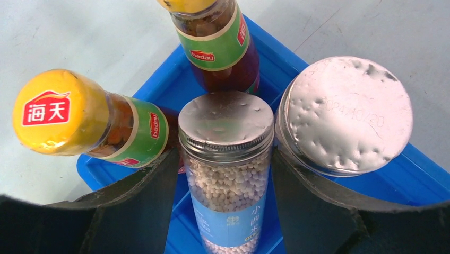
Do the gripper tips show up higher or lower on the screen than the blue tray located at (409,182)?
Higher

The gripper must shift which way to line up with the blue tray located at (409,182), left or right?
Right

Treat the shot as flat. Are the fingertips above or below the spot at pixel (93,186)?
Above

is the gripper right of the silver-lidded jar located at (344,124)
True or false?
False

